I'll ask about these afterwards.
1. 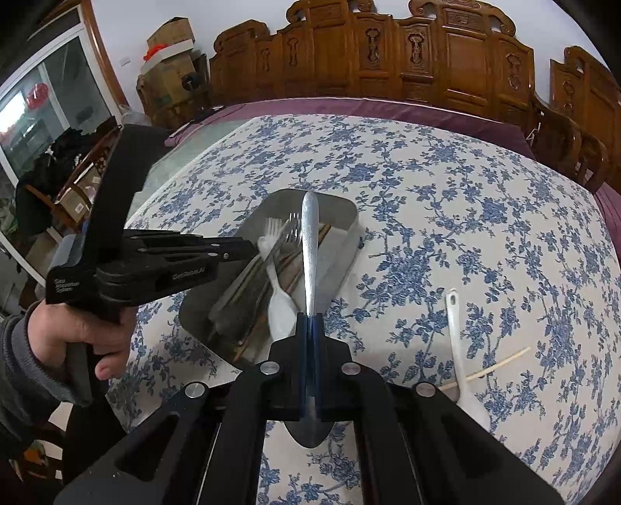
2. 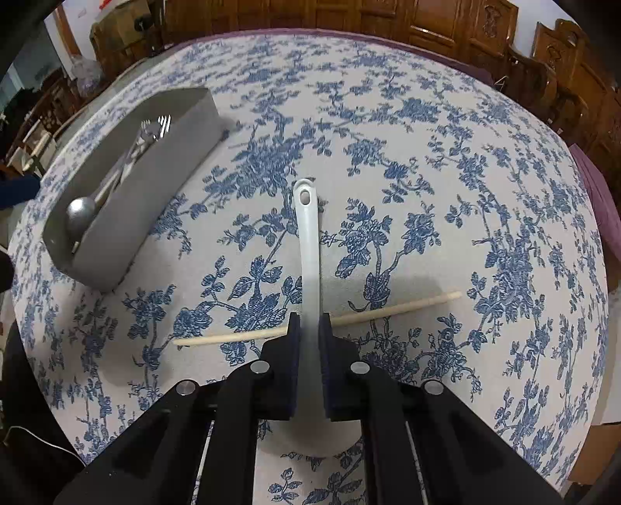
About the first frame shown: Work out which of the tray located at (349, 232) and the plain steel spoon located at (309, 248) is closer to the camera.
plain steel spoon
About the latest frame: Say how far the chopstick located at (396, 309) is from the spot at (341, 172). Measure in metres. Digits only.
0.113
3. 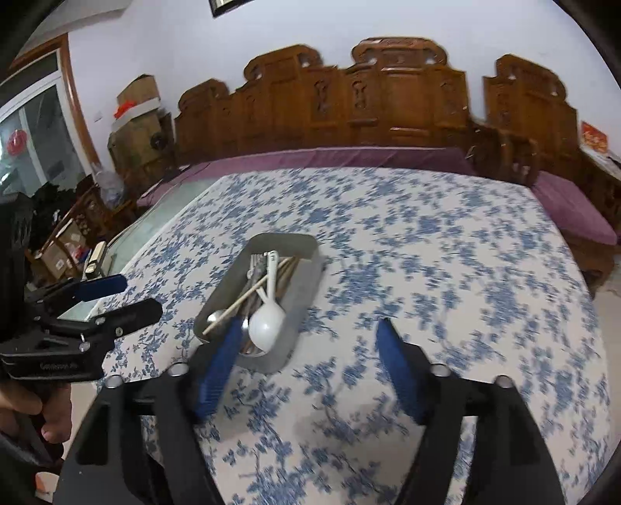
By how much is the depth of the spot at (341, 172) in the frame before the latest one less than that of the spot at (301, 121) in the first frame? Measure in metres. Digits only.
0.405
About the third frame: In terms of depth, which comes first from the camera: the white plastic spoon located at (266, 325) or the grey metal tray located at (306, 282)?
white plastic spoon
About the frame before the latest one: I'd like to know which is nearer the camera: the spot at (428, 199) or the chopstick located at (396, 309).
chopstick located at (396, 309)
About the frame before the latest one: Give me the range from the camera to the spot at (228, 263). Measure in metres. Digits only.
0.157
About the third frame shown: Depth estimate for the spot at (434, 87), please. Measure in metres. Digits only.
0.860
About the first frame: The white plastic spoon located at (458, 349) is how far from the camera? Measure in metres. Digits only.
0.189
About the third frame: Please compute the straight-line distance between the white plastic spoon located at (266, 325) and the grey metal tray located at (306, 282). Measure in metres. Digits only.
0.082
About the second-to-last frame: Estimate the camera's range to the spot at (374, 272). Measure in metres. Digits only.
0.150
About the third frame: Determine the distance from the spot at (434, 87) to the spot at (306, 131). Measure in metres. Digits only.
0.784
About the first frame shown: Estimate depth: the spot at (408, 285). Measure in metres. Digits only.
0.244
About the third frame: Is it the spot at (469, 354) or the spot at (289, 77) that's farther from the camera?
spot at (289, 77)
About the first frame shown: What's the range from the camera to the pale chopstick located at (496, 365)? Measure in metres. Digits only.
0.166
